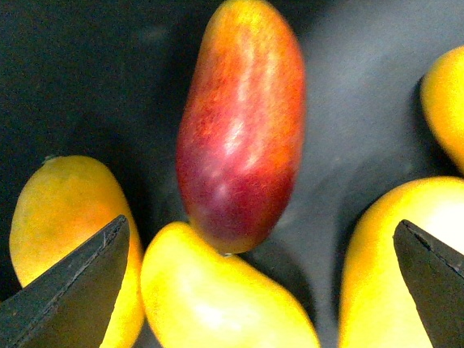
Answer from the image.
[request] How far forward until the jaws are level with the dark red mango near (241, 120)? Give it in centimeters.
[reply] 4.1
